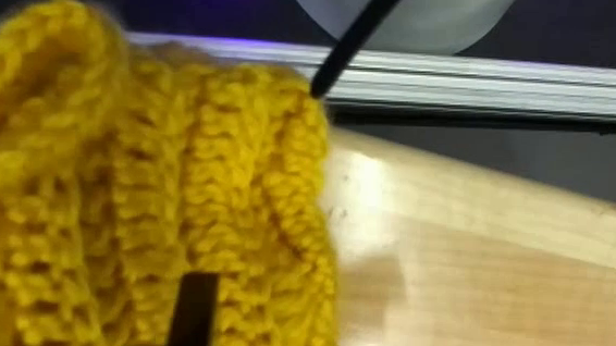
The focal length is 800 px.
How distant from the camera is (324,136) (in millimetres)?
204

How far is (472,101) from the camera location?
407 mm

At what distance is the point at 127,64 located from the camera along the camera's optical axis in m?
0.167

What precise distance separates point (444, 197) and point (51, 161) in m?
0.122

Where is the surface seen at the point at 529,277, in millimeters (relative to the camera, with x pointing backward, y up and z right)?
(-241, -32, 67)

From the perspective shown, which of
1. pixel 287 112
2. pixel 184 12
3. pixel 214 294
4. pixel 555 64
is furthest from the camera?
pixel 555 64

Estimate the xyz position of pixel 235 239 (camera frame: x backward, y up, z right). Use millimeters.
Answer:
(-191, -16, -17)

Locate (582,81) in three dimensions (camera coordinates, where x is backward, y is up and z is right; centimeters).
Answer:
(-42.3, 4.8, 14.3)

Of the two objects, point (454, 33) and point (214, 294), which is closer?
point (214, 294)

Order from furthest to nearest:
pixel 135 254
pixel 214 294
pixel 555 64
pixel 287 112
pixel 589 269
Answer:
pixel 555 64 → pixel 589 269 → pixel 287 112 → pixel 135 254 → pixel 214 294

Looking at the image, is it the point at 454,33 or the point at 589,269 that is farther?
the point at 454,33

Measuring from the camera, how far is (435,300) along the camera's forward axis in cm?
23.2

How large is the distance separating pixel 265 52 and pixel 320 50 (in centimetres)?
2.8

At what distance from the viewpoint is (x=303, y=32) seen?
405 millimetres

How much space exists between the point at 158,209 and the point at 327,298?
5.1 cm

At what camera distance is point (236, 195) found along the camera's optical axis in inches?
7.77

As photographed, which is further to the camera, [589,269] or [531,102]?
[531,102]

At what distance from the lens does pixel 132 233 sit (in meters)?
0.170

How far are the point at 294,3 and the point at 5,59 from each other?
26.7cm

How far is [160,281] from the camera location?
17.4cm

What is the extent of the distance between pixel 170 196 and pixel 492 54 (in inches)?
11.54

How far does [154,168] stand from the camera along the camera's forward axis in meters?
0.176

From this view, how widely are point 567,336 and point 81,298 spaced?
154 millimetres
